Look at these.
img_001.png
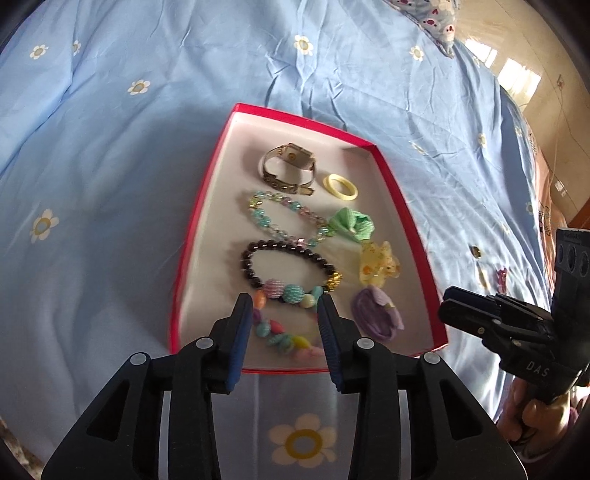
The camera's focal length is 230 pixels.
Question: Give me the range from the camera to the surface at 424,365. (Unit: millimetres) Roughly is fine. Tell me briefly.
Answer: Around 60 mm.

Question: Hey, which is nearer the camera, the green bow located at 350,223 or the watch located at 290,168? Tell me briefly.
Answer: Going with the green bow.

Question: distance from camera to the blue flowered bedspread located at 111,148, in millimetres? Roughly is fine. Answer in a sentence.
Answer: I'd say 212 mm.

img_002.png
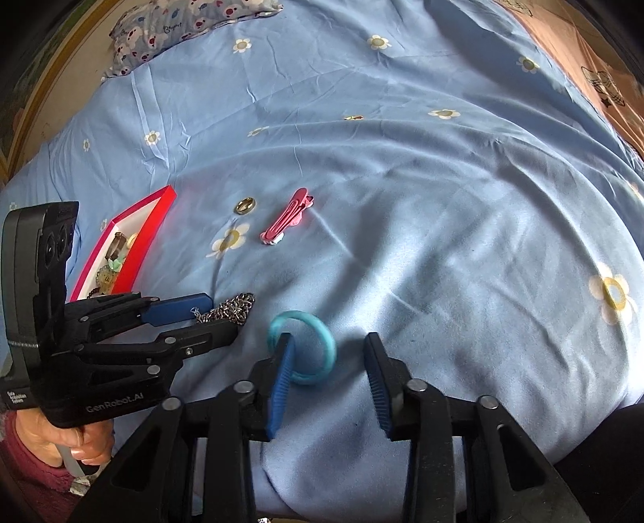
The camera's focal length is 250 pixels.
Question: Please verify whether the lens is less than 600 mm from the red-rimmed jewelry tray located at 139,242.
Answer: Yes.

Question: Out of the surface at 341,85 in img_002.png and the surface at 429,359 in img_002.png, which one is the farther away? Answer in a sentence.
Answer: I think the surface at 341,85 in img_002.png.

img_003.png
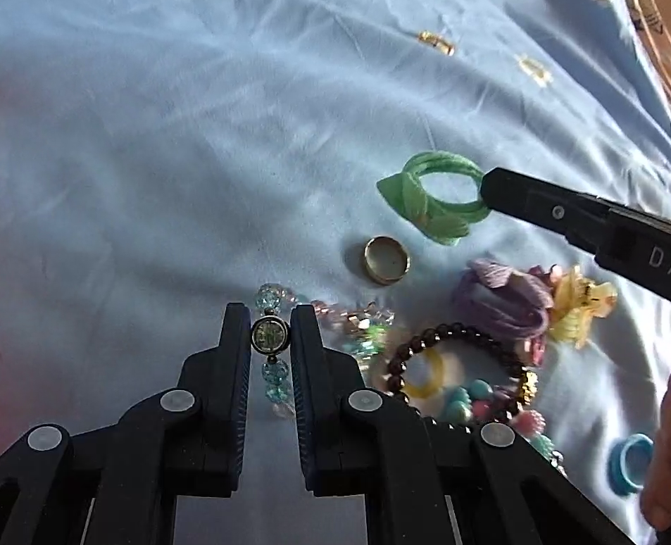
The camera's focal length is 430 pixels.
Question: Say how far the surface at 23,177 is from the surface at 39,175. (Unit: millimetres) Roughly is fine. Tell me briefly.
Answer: Estimated: 8 mm.

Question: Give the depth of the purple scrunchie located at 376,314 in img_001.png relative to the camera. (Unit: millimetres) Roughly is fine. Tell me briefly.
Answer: Depth: 161 mm.

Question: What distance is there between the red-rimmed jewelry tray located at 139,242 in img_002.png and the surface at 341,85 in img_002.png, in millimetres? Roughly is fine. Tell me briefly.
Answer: About 455 mm.

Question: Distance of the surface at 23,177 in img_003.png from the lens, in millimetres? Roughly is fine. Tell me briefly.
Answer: Around 155 mm.

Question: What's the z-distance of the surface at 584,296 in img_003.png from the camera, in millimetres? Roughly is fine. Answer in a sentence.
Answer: I'd say 203 mm.

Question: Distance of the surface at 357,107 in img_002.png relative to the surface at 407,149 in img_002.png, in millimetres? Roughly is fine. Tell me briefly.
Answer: Close to 199 mm.

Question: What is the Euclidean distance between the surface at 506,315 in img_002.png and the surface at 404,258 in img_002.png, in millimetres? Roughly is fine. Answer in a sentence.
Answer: The distance is about 68 mm.

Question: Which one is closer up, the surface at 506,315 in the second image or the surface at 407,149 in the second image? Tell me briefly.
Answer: the surface at 506,315 in the second image

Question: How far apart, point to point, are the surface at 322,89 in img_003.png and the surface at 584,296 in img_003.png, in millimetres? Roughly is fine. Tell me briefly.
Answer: Looks like 181 mm.

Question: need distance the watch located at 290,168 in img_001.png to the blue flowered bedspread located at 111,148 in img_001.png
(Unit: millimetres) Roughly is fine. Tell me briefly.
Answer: 236 mm

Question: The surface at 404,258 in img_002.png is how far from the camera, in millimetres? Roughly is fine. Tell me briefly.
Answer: Maybe 141 mm.

